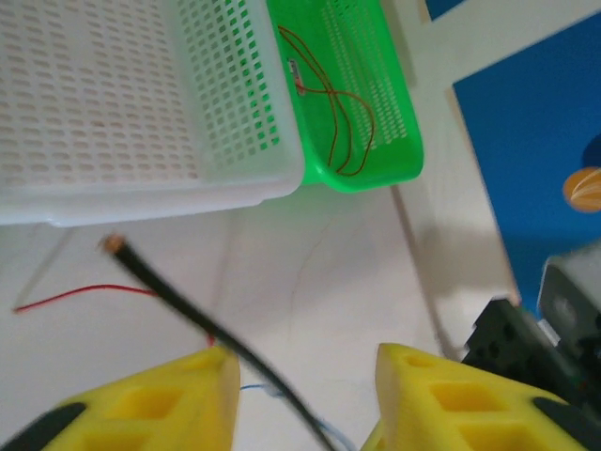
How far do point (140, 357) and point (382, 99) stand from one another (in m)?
0.466

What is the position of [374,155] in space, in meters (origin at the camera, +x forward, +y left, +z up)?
(0.564, -0.112, 0.106)

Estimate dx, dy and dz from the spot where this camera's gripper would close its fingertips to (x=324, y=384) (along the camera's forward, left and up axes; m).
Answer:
(0.335, -0.026, -0.151)

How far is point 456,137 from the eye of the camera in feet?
2.063

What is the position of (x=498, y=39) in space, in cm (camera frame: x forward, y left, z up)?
(56.3, -30.3, 28.5)

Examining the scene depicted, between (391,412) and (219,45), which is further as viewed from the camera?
(219,45)

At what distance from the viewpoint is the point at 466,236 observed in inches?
25.60

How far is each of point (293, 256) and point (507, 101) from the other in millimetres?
423

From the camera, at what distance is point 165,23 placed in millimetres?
378

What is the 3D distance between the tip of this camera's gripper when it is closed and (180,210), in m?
0.169

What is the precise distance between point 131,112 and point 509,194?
0.558 metres

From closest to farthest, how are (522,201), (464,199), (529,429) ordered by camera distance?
(529,429)
(522,201)
(464,199)

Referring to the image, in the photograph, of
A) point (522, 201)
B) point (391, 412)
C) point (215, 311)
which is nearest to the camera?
point (391, 412)

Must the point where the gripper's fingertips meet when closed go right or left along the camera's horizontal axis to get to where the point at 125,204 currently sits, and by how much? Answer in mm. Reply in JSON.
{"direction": "left", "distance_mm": 102}

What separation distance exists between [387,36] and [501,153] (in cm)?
26.0

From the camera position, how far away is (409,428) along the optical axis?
0.066 m

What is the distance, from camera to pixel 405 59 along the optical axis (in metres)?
0.660

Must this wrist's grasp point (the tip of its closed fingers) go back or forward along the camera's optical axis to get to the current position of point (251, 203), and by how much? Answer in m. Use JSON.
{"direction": "forward", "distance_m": 0.185}

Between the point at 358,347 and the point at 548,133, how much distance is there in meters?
0.421

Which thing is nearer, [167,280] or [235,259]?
[167,280]

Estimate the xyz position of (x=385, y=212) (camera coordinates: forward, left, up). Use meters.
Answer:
(0.613, -0.140, 0.020)

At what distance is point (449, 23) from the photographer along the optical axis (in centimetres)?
60.3

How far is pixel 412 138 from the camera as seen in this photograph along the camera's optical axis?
53.5cm

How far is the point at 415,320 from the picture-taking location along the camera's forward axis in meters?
0.602

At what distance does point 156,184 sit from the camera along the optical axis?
333 millimetres

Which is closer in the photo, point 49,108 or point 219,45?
point 49,108

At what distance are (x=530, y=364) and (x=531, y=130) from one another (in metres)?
0.522
